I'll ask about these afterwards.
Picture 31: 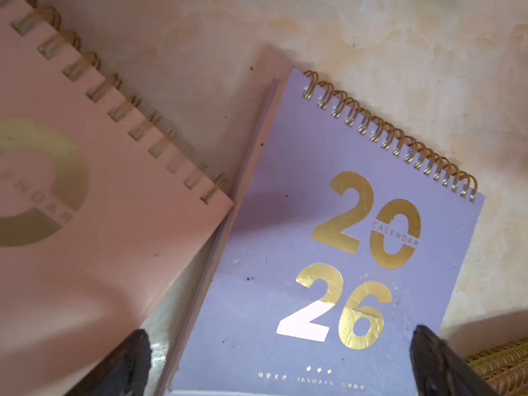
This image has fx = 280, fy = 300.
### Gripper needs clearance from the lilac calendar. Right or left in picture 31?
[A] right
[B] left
B

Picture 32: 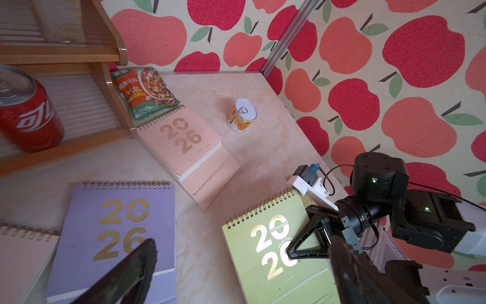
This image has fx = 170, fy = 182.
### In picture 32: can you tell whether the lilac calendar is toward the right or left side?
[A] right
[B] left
B

